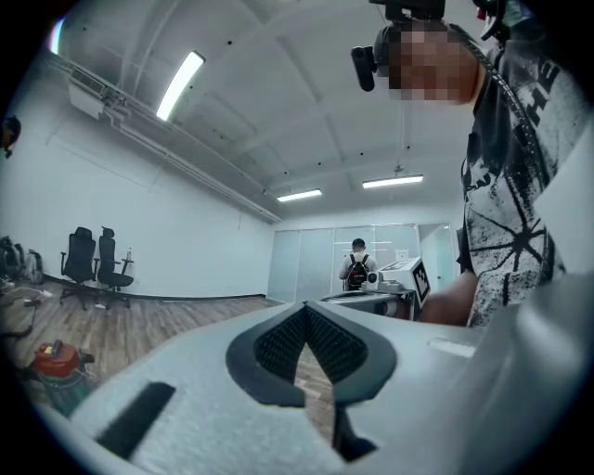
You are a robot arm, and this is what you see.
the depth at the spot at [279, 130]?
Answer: 262 centimeters.
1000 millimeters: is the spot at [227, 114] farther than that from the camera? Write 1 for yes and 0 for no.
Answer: 1
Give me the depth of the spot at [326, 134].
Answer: 263 centimeters.
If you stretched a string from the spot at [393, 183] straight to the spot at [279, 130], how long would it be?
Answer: 268 centimeters.
